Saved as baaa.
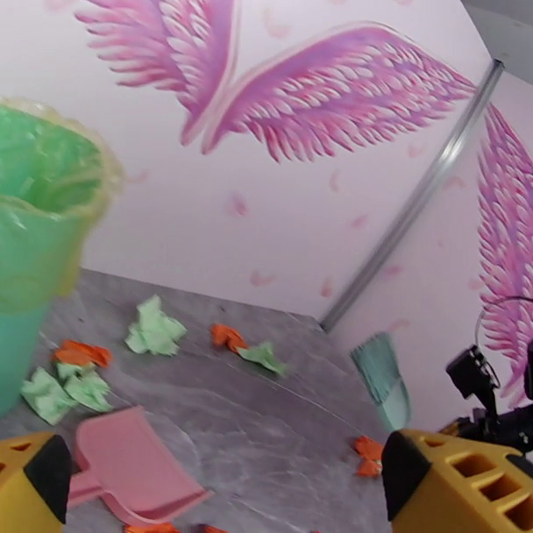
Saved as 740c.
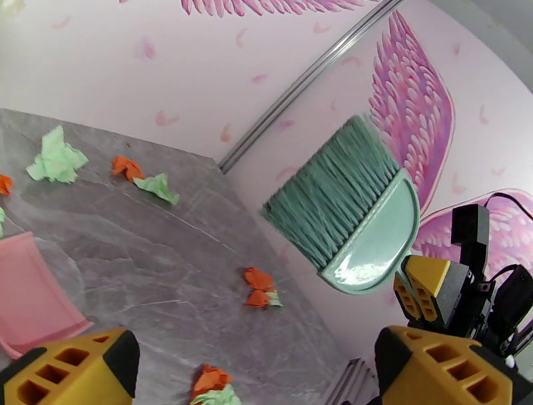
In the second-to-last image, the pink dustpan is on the left.
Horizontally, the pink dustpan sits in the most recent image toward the left.
